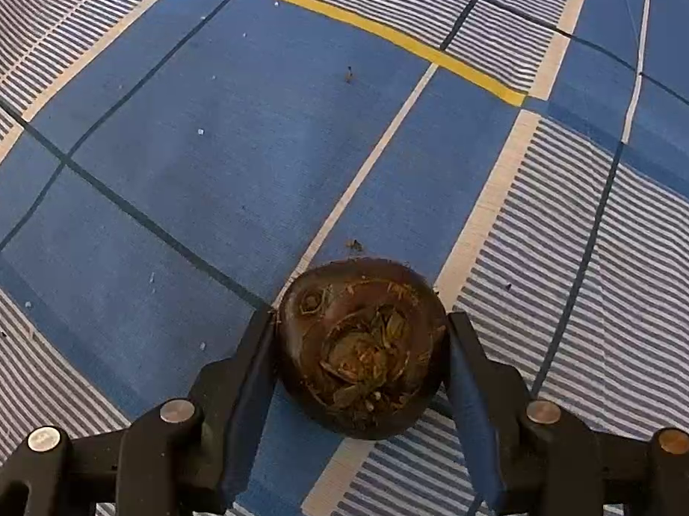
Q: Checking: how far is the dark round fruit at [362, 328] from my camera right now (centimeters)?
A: roughly 10.3 centimeters
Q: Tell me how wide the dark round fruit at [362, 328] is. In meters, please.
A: roughly 0.041 meters
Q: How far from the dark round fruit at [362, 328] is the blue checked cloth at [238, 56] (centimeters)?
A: roughly 11.7 centimeters
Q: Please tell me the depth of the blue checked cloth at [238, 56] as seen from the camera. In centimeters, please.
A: roughly 16.8 centimeters
